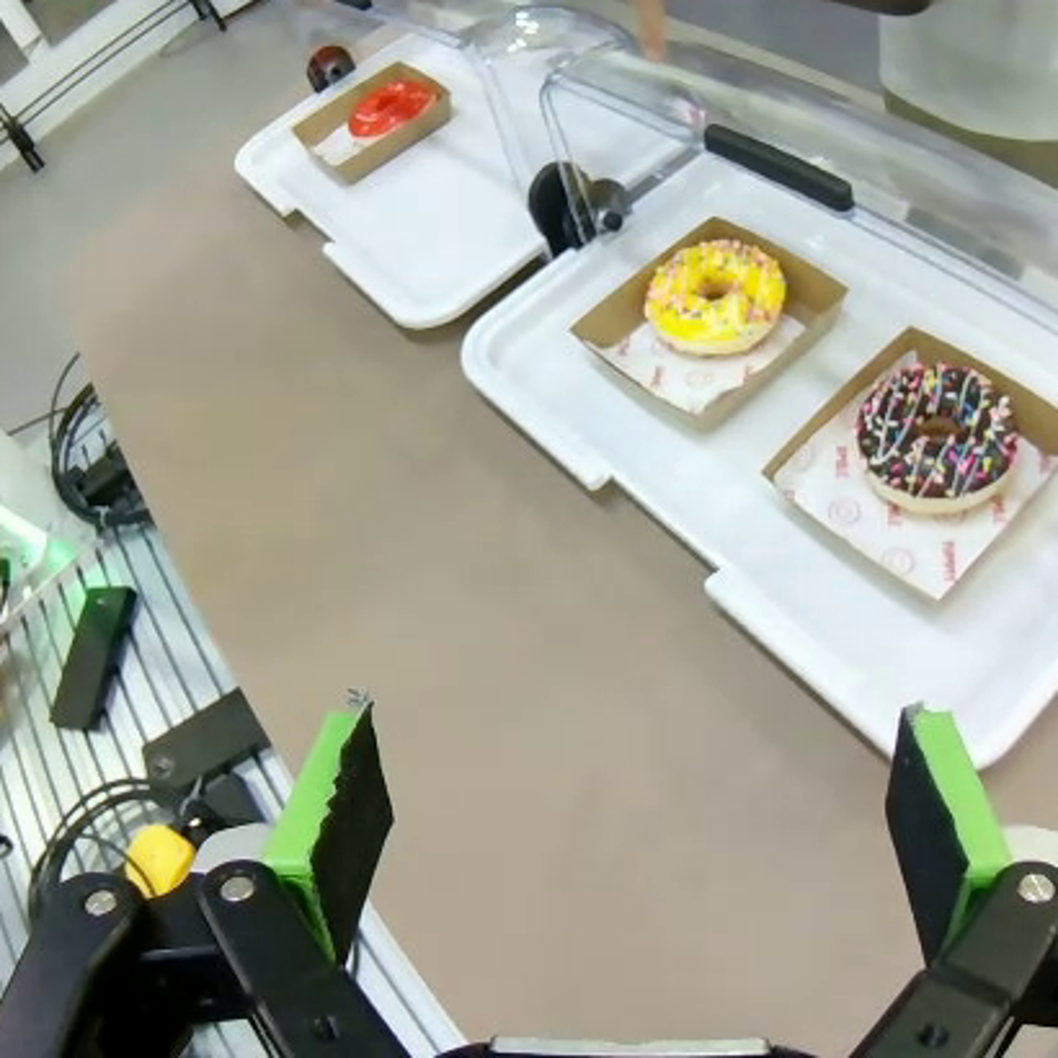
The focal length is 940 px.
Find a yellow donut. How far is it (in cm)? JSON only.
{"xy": [718, 290], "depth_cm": 62.9}
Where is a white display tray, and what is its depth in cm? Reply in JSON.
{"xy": [987, 656], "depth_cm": 44.7}
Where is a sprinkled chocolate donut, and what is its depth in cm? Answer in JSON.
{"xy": [935, 424], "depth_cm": 49.9}
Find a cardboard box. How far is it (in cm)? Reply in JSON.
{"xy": [316, 127], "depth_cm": 93.6}
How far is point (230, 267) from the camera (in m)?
0.862
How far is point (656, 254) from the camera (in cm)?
68.0
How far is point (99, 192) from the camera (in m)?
2.994
